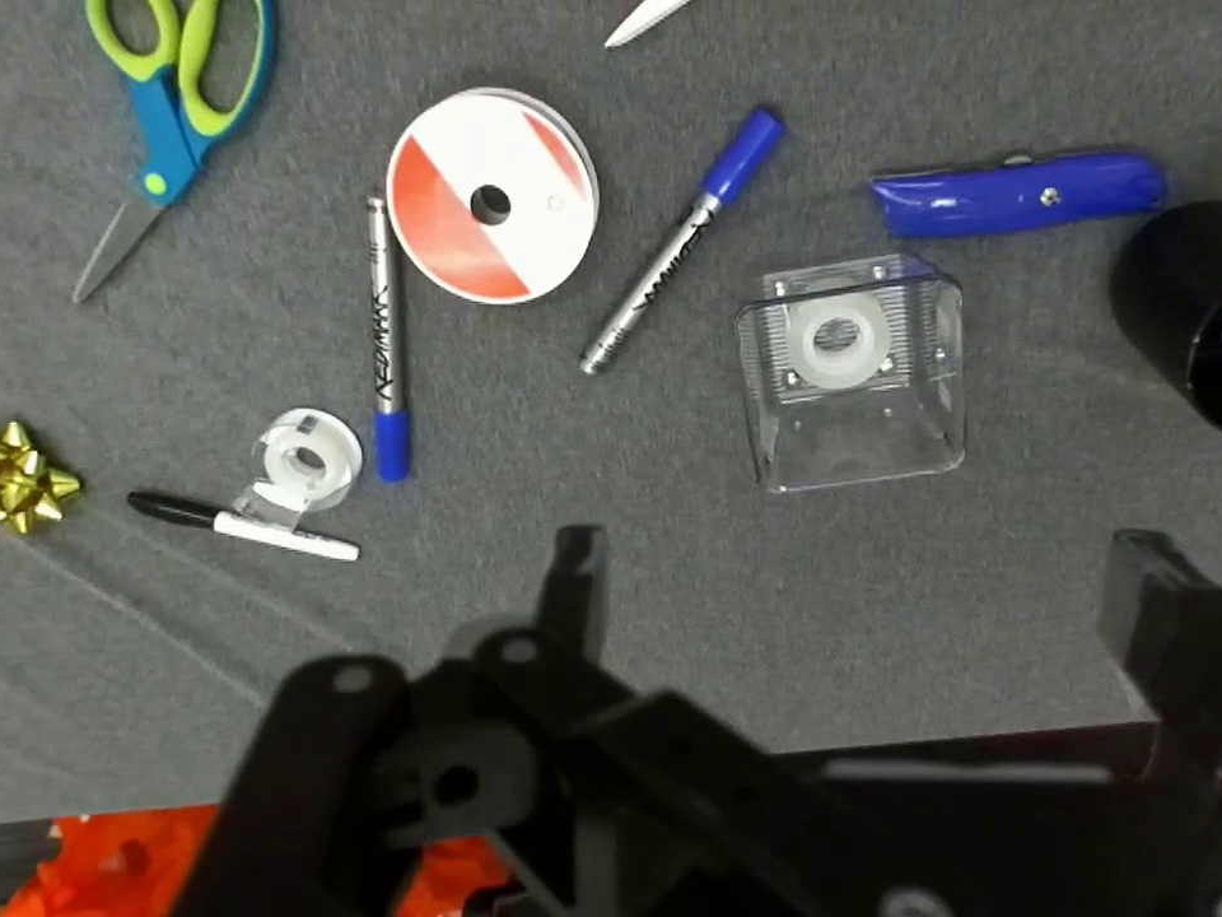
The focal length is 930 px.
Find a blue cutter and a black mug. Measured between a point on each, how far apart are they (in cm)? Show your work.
Blue cutter: pixel (1020, 198), depth: about 46.2 cm
Black mug: pixel (1174, 306), depth: about 42.1 cm
Difference across the image: about 8.2 cm
Depth difference = 46.2 - 42.1 = 4.1 cm
Total distance = sqrt(difference across the image^2 + depth difference^2) = sqrt(8.2^2 + 4.1^2) = 9.2 cm
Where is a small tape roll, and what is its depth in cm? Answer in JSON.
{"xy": [311, 460], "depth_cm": 57.1}
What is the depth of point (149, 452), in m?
0.569
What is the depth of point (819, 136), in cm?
46.3
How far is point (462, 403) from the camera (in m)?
0.545
